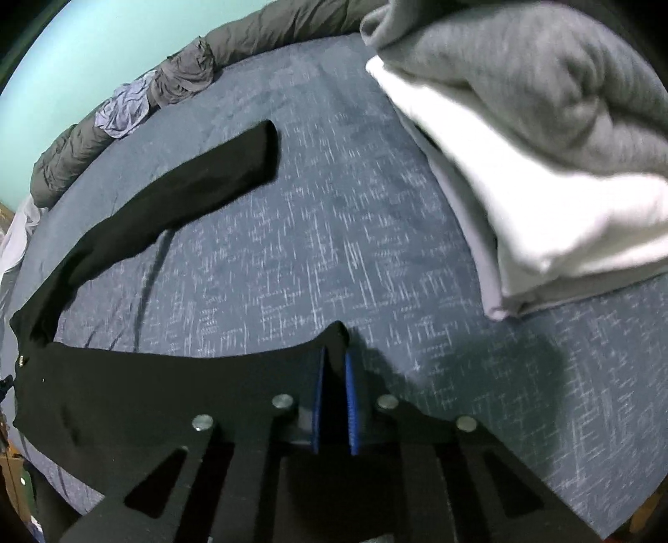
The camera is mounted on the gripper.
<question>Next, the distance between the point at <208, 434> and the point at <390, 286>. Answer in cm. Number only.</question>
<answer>12.5</answer>
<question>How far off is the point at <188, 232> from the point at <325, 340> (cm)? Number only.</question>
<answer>19.2</answer>
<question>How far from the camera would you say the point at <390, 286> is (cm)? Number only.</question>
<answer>15.3</answer>
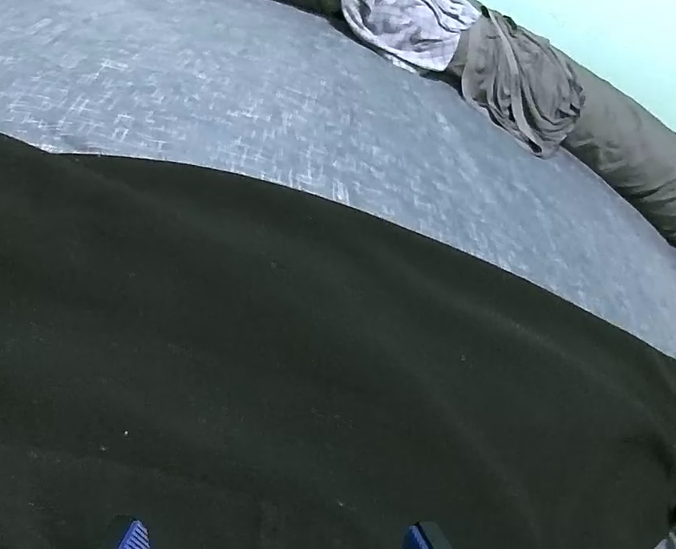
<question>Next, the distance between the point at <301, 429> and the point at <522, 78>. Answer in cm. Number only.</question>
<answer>81.1</answer>
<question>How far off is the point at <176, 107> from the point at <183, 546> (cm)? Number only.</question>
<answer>27.1</answer>
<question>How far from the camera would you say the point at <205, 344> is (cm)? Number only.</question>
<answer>16.8</answer>
